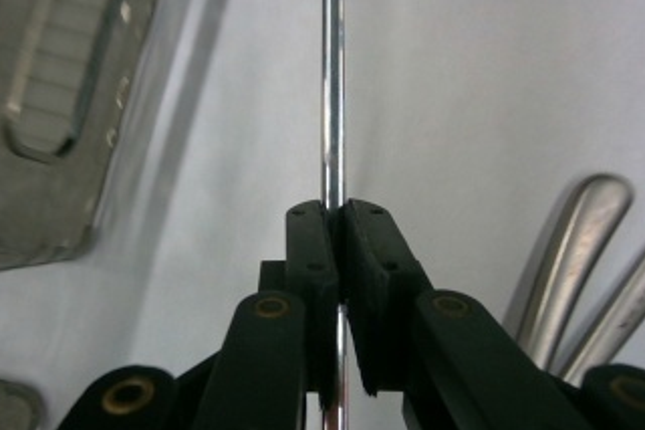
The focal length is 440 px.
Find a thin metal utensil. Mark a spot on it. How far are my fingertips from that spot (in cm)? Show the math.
Where the fingertips would meet: at (335, 235), depth ≈ 11.4 cm
Thin metal utensil: at (599, 200), depth ≈ 15.6 cm
Forward = object depth - fingertip depth = 15.6 - 11.4 = 4.2 cm
Right of the fingertips ≈ 9.9 cm
Down from the fingertips ≈ -0.9 cm
Straight-line distance = sqrt(forward^2 + right^2 + down^2) = sqrt(4.2^2 + 9.9^2 + (-0.9)^2) = 10.8 cm
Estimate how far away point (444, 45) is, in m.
0.160
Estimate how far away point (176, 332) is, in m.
0.155
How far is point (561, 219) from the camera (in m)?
0.155
